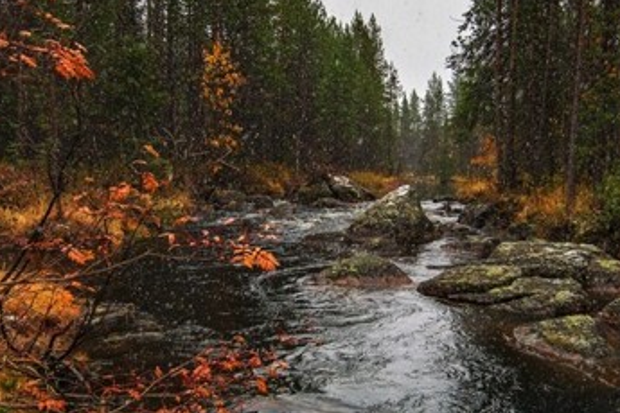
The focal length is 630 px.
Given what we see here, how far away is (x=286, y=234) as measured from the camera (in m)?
19.0

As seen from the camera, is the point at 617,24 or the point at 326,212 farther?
the point at 326,212

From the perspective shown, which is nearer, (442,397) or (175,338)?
(442,397)

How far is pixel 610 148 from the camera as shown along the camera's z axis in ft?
57.6

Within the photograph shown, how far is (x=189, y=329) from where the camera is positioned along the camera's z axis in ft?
29.0

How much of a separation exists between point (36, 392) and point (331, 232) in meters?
13.7

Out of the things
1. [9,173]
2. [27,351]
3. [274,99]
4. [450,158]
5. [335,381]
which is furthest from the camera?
[450,158]

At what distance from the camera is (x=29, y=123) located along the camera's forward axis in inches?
969

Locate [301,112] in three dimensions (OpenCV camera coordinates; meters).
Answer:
(-0.34, -5.64, 38.89)

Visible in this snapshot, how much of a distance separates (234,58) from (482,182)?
14.3 m

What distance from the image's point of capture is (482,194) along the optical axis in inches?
1068

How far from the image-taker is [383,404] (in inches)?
254

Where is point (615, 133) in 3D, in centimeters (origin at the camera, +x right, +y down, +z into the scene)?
(901, -211, 1790)

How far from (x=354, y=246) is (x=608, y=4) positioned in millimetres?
9545

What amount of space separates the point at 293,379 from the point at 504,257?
6.82 m

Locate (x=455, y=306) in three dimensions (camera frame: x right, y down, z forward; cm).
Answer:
(248, 169, 1035)

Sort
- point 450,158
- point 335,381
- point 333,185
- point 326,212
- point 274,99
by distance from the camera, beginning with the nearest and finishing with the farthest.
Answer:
point 335,381 → point 326,212 → point 333,185 → point 274,99 → point 450,158

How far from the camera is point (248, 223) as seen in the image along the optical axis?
19.7m

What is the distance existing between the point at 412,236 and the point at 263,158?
2611 cm

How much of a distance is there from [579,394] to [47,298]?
21.6ft

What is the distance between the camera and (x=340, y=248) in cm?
1610

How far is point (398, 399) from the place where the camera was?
6585 millimetres

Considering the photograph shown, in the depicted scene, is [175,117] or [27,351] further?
[175,117]
